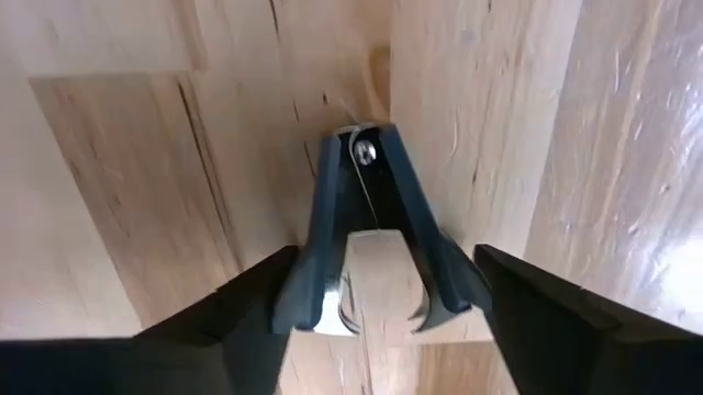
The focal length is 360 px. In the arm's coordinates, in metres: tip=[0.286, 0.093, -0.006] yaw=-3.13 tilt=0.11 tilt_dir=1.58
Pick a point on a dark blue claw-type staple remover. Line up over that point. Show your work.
Dark blue claw-type staple remover: pixel (358, 200)
Where the gripper would land: (390, 257)
Gap right in the image ≈ -0.010 m
Gap up in the image ≈ 0.026 m
Image right, in the arm's axes = (cos(yaw), sin(yaw)) = (cos(-3.13), sin(-3.13)) = (-1.000, -0.012)
Image up, in the arm's axes = (-sin(yaw), cos(yaw)) = (0.012, -1.000)
Move = gap right · image right + gap up · image up = -0.010 · (-1.000, -0.012) + 0.026 · (0.012, -1.000) = (0.010, -0.026) m
New position = tip + move = (0.286, 0.093) + (0.010, -0.026) = (0.296, 0.067) m
Distance to move = √(0.010² + (-0.026)²) = 0.028 m
Already lined up (within 0.02 m)? 0.028 ≥ 0.02, so no
